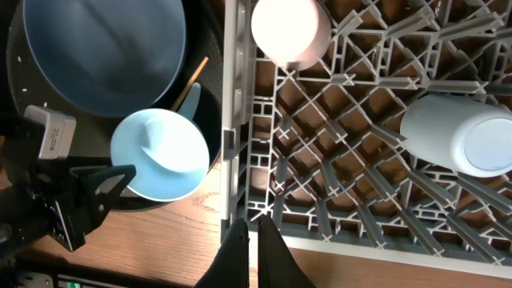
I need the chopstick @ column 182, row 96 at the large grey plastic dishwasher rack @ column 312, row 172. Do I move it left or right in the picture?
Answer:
Right.
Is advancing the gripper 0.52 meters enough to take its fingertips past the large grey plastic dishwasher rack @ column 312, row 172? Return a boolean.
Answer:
True
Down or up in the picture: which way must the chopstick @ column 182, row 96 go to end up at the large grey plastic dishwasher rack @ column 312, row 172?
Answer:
Down.
